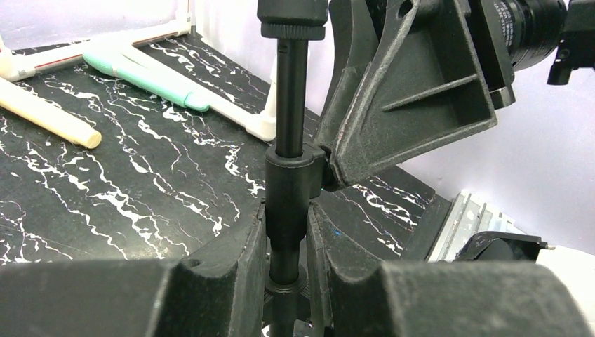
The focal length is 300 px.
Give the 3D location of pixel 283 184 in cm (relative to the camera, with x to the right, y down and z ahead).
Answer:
(-0.3, 0.5, 11.8)

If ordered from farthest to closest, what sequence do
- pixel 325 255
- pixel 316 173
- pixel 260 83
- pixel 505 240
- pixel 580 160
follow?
1. pixel 260 83
2. pixel 580 160
3. pixel 505 240
4. pixel 316 173
5. pixel 325 255

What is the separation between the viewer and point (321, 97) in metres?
0.634

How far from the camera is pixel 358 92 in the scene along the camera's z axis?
12.9cm

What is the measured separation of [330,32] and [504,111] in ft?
1.039

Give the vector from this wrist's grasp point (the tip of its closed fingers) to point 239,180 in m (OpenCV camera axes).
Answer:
(-0.074, -0.005, 0.292)

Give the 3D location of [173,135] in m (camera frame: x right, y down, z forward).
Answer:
(-0.184, -0.055, 0.471)

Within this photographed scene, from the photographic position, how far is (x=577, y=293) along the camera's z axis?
0.701 ft

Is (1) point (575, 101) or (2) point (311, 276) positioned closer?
(2) point (311, 276)

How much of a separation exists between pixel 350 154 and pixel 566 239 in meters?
0.579

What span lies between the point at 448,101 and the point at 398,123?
0.033 meters

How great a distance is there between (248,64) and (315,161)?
63.3cm

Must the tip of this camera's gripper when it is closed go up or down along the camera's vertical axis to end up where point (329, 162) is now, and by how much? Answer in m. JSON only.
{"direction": "up", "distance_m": 0.021}

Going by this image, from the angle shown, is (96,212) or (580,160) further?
(580,160)

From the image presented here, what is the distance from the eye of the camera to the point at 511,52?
17.5cm

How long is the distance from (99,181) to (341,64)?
0.351 meters

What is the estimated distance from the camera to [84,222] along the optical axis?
33.6cm

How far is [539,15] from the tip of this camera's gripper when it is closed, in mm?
183

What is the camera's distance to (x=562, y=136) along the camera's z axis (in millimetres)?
431

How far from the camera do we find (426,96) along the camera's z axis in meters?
0.134

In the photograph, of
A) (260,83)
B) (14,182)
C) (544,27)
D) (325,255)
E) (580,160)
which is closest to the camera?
(325,255)

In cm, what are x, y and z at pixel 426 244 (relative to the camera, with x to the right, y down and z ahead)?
(20.1, 11.0, 45.3)

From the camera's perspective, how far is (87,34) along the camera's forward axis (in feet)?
1.976

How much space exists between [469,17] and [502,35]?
1.7cm

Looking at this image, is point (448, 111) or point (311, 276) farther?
point (448, 111)

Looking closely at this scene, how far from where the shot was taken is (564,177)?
45.4 centimetres

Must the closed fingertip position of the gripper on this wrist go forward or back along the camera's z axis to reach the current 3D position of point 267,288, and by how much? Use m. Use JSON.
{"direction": "back", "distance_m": 0.019}
